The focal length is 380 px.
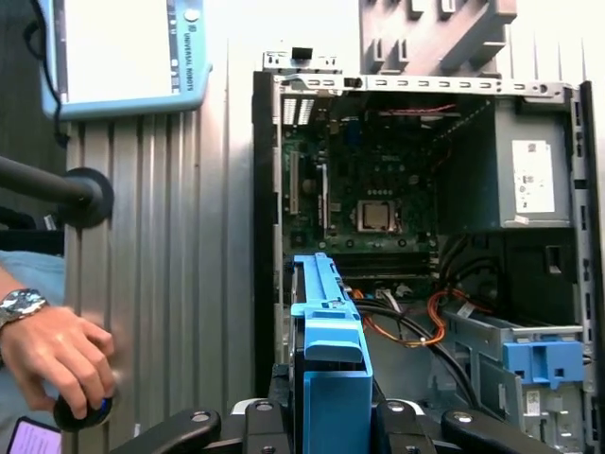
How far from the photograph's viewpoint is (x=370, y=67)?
541 millimetres

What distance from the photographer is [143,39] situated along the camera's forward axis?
501 mm

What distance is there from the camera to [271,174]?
0.360 meters

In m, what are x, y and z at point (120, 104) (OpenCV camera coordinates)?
(-0.242, -0.169, 0.492)

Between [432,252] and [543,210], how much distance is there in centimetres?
15.6

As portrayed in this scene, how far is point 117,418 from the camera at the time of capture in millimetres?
501

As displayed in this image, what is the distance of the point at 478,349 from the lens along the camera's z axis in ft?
1.378

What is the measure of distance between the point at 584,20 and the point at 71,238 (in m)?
0.845

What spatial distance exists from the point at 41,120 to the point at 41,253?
839 millimetres

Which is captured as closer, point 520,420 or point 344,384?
point 344,384

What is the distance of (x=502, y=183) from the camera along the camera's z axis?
1.293ft

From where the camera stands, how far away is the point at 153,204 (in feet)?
1.712

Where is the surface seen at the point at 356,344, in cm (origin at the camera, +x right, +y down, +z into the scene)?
(1.6, 3.2, 10.8)

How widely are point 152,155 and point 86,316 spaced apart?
0.239m

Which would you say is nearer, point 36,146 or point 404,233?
point 404,233

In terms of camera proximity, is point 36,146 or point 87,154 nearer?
point 87,154

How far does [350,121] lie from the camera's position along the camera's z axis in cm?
49.4

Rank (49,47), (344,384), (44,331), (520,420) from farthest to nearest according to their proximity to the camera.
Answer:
(49,47)
(44,331)
(520,420)
(344,384)

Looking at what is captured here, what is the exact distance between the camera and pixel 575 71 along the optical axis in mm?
582

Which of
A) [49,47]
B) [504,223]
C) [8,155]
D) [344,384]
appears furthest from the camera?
[8,155]

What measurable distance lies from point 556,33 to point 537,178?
0.351 m

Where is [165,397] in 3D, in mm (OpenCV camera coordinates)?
(-187, 226, 507)

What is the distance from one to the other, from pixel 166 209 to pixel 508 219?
42.8cm
